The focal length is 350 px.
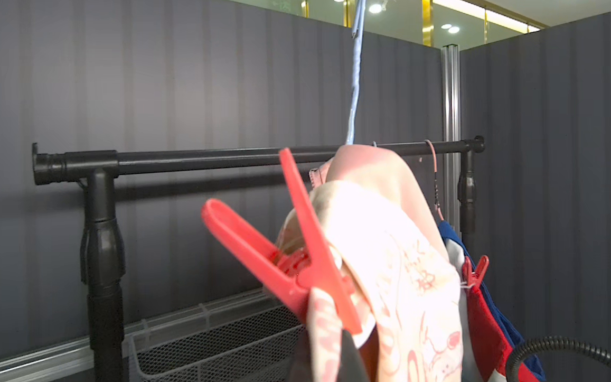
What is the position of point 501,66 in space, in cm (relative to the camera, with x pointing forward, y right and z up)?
(79.8, 46.8, 27.9)

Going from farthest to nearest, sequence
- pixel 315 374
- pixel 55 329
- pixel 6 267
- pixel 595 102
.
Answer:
pixel 595 102 → pixel 55 329 → pixel 6 267 → pixel 315 374

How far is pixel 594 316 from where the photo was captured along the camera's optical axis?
2.352 ft

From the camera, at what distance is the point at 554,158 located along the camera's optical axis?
28.90 inches

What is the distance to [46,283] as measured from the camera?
485 mm

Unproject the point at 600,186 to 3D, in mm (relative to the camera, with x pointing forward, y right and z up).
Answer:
(674, 581, 10)

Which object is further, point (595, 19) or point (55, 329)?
point (595, 19)

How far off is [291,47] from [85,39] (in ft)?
1.064

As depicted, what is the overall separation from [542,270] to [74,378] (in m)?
0.876

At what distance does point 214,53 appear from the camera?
1.848 feet

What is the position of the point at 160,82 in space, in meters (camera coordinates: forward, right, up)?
(0.526, -0.215, 0.153)

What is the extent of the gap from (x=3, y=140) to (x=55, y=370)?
0.899 feet

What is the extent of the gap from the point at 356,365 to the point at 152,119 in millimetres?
519

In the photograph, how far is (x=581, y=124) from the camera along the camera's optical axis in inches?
26.93

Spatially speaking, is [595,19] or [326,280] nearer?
[326,280]

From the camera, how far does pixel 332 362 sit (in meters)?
0.083

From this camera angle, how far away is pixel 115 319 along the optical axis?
32.9 cm

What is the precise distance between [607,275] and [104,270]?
0.851m

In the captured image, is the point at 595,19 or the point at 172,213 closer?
the point at 172,213

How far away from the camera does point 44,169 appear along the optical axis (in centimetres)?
28.9

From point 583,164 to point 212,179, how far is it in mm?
724

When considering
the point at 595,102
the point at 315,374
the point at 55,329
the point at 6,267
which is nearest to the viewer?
the point at 315,374

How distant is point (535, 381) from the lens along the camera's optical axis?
1.281ft
